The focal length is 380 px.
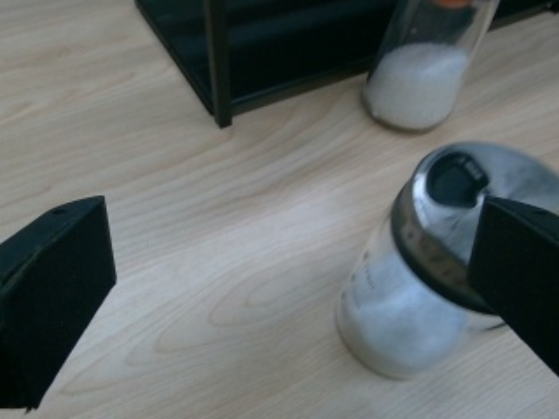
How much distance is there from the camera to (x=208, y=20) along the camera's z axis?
0.685ft

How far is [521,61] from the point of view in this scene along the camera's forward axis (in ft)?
1.204

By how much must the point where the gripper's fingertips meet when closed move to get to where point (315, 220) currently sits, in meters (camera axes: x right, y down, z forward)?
(0.017, 0.005, 0.121)

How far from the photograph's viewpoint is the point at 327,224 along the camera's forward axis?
23.2 cm

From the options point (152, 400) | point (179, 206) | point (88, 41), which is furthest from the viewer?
point (88, 41)

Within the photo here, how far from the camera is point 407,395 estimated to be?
0.177 metres

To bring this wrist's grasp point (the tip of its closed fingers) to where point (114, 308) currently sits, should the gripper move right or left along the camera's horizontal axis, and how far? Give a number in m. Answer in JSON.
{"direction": "left", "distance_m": 0.089}

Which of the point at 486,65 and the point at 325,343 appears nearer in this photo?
the point at 325,343

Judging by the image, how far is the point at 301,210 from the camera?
23.6cm

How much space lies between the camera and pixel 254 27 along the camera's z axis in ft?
1.089

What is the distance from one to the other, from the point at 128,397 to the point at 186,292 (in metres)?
0.055

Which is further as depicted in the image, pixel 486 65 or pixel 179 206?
pixel 486 65

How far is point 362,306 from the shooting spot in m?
0.157

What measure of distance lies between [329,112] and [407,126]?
0.195 feet

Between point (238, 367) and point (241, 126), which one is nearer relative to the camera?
point (238, 367)

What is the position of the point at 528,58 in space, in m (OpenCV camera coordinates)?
(0.237, -0.145, 0.372)

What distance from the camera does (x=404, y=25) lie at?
0.235 metres

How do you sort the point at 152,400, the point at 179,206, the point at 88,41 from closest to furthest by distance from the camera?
the point at 152,400, the point at 179,206, the point at 88,41

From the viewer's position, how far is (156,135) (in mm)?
266

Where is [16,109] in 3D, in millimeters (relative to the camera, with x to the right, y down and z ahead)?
(-197, -75, 273)

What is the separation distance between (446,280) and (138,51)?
319mm

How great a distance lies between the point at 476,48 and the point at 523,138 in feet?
0.313

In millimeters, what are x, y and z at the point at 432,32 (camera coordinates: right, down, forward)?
(90, -105, 228)

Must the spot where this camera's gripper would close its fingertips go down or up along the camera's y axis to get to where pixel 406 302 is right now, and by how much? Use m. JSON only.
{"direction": "down", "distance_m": 0.029}

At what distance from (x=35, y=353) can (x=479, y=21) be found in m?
0.264

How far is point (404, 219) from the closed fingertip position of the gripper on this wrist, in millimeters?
33
